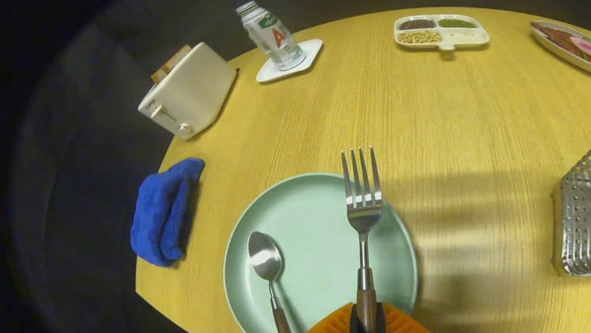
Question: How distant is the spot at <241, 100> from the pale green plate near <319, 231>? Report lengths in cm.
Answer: 37.5 cm

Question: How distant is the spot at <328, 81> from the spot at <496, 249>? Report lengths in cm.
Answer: 35.4 cm

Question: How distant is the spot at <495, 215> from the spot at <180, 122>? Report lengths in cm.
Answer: 52.6 cm

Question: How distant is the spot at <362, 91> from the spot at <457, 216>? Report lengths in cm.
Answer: 23.3 cm

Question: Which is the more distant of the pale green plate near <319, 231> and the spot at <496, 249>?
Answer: the pale green plate near <319, 231>

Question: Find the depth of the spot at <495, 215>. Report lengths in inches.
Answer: 5.7 in

